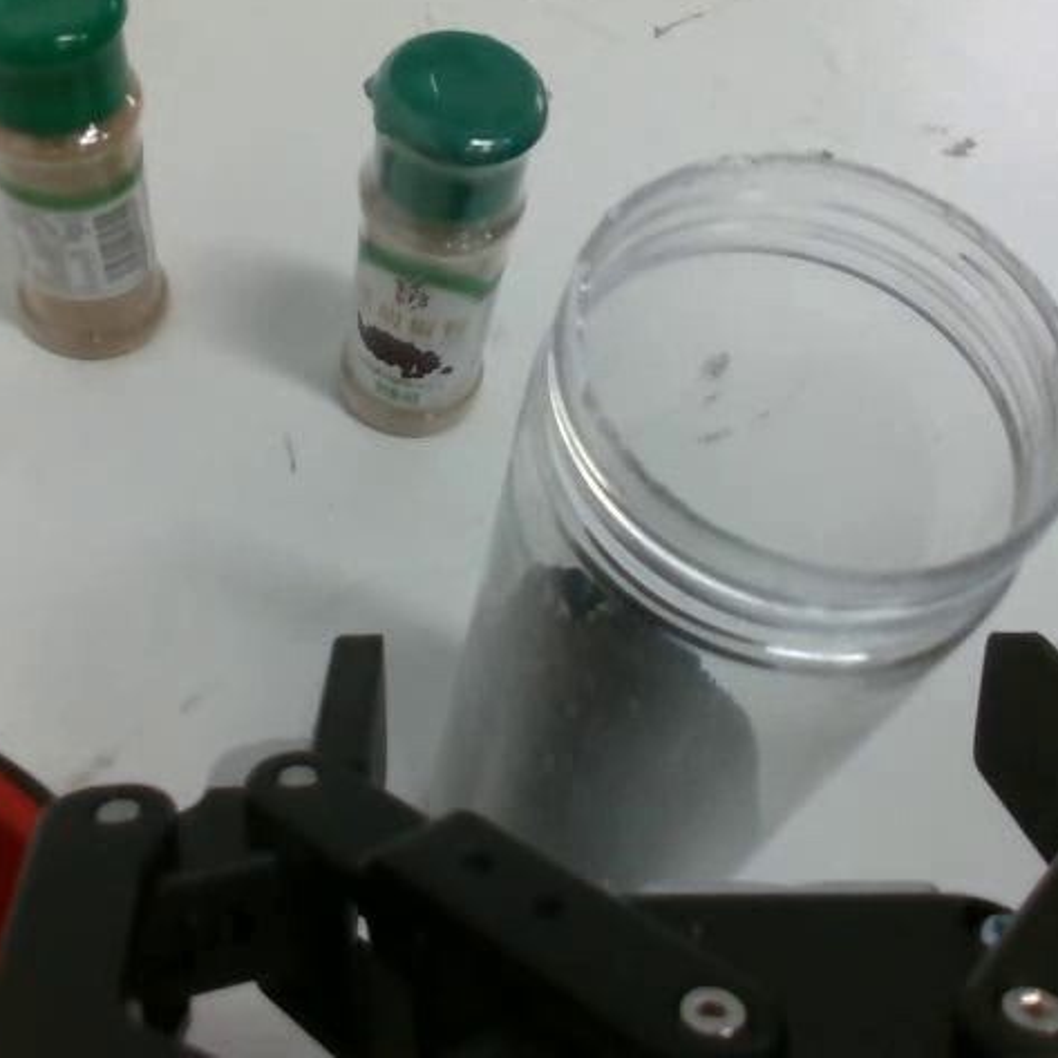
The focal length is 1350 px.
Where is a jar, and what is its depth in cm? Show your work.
Location: (775, 609)
Edge pixels: (520, 429), (970, 629)
Span in the image = √((970 − 520)² + (629 − 429)²) = 492 px
Actual span ≈ 5.7 cm
Depth = focal length × actual span / span in the image = 1350 × 5.7 / 492 = 15.6 cm
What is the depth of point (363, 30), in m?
0.433
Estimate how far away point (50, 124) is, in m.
0.292
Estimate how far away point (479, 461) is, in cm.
35.5
